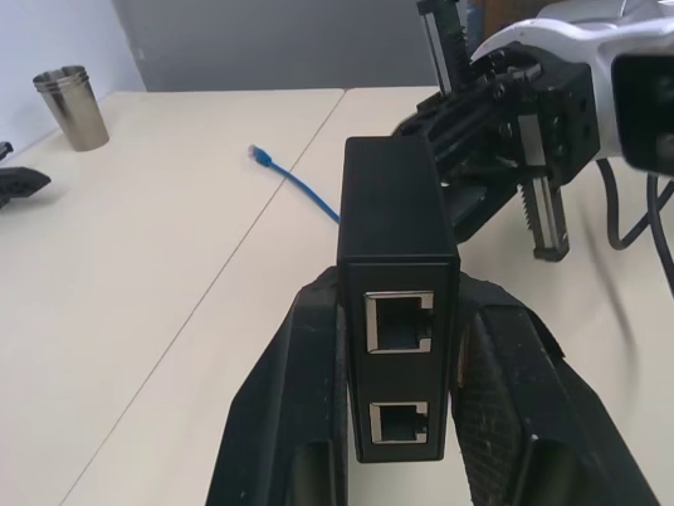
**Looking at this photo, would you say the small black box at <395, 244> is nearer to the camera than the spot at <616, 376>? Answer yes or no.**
Yes

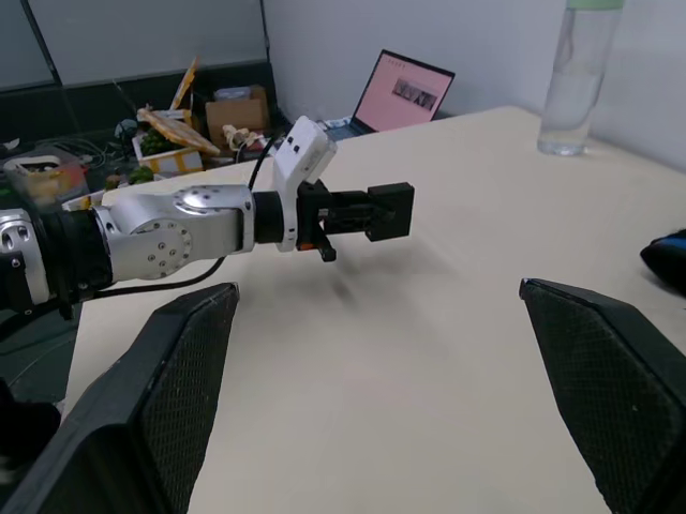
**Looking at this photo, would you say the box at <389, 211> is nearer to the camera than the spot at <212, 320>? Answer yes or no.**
No

